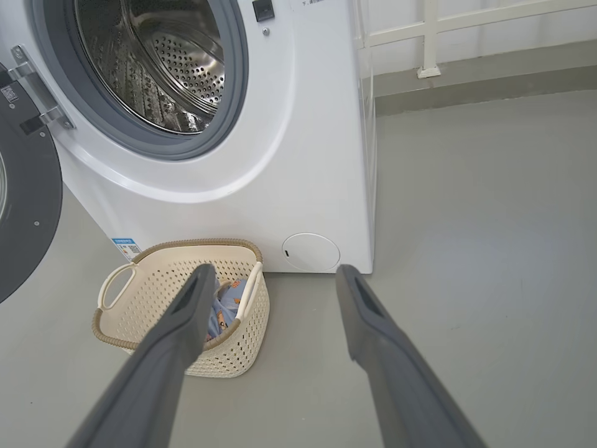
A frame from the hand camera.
Seen from the camera, which is farther off, the spot at pixel (x=550, y=211) or the basket at (x=235, y=356)?
A) the basket at (x=235, y=356)
B) the spot at pixel (x=550, y=211)
B) the spot at pixel (x=550, y=211)
I need to know if the spot at pixel (x=14, y=279) is closer than 300 millimetres to the camera.
A) No
B) Yes
A) No
Looking at this photo, what's the depth of the spot at pixel (x=554, y=313)?
A) 103 millimetres
B) 1055 millimetres
C) 486 millimetres
D) 224 millimetres
C) 486 millimetres
